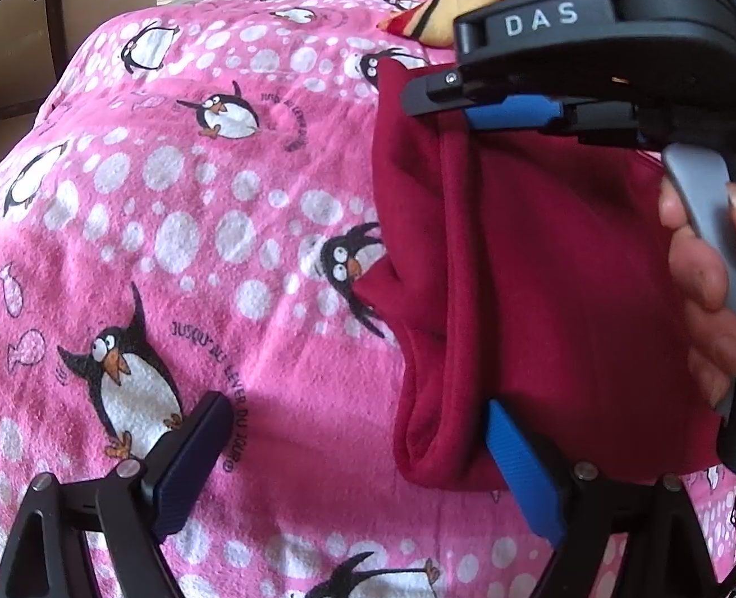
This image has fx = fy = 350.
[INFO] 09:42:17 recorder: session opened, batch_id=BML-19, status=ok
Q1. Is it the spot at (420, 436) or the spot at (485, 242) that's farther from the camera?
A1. spot at (485, 242)

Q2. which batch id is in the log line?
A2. The batch id is BML-19.

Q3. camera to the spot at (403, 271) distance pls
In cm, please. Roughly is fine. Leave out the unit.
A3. 12

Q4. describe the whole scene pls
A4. A dark red piece of soft fabric lies on pink bedding-like cloth covered in cartoon penguins and white dots. Black gripper jaws with blue pads come in from the bottom of the frame. At the upper right, a hand holds another black gripper marked DAS, which is at the top edge of the red fabric.

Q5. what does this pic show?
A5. A gripper-mounted camera view of a dark red cloth on a pink penguin-print fabric, with another hand-held gripper reaching in at the upper right.

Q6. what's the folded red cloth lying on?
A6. It's lying on the pink fabric printed with penguins.

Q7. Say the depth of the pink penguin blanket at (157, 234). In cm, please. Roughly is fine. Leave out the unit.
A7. 11

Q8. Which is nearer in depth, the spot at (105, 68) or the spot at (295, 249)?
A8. spot at (295, 249)

